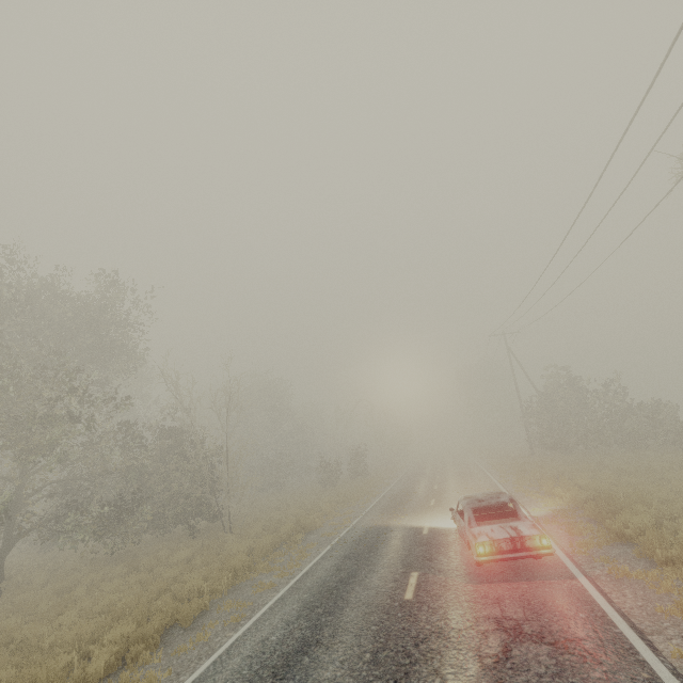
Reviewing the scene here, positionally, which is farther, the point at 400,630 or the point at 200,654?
the point at 200,654

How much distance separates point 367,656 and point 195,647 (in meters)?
4.30

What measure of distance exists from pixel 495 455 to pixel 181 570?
1293 inches

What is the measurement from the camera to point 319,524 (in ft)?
58.3

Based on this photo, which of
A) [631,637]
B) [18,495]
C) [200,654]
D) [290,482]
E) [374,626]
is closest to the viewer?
[631,637]

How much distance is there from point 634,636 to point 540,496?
1170 centimetres

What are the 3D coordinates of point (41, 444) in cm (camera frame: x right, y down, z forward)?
(-1155, 396, 1312)

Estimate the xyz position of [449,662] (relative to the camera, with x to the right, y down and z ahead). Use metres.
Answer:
(1.65, 4.88, 5.20)

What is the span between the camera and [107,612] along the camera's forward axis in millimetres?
10141

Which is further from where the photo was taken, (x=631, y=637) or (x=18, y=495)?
(x=18, y=495)

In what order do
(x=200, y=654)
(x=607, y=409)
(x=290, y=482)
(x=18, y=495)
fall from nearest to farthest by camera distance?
(x=200, y=654), (x=18, y=495), (x=607, y=409), (x=290, y=482)

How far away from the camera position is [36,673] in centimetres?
591

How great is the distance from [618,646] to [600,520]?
25.1 feet

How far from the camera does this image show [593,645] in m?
5.18

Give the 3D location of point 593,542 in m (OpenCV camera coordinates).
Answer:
(6.97, 5.55, 9.43)

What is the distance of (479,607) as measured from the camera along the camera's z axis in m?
6.62

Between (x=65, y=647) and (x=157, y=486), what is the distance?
1237 centimetres

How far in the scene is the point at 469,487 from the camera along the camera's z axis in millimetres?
20125

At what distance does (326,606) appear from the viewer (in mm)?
7781

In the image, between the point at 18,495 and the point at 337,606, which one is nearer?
the point at 337,606

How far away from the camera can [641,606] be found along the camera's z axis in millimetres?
6246

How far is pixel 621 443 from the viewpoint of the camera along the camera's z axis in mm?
25391

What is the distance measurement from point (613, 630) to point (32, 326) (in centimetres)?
2292
